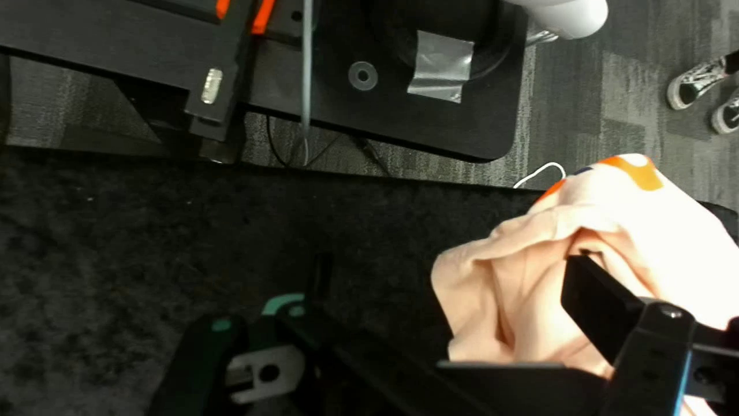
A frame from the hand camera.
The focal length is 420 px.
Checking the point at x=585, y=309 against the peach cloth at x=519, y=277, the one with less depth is the point at x=585, y=309.
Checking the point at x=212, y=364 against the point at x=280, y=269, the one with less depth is the point at x=212, y=364.
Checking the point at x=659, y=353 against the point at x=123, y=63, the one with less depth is the point at x=659, y=353.
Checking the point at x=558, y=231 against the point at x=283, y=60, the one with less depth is the point at x=558, y=231.
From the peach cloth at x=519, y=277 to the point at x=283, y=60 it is 190 millimeters.
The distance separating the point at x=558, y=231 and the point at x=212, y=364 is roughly 173 millimeters.
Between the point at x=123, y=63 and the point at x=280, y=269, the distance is 154 millimeters.
